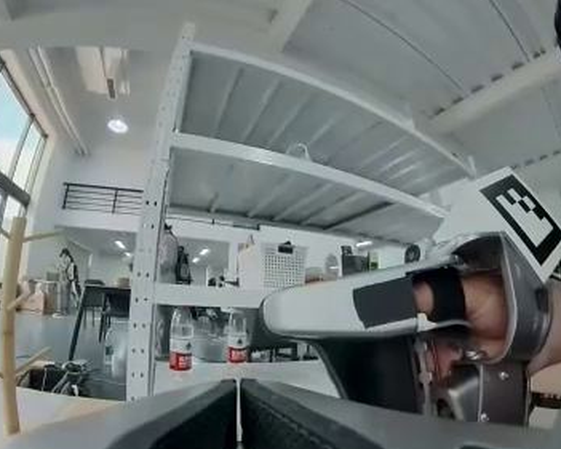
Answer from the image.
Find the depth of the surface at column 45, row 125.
4.15 m.
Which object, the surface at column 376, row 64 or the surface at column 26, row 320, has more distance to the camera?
The surface at column 26, row 320.
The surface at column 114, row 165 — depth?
6.07 m.
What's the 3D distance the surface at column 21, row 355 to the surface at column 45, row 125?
5.82 m.
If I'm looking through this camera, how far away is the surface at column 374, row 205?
1.15 m.
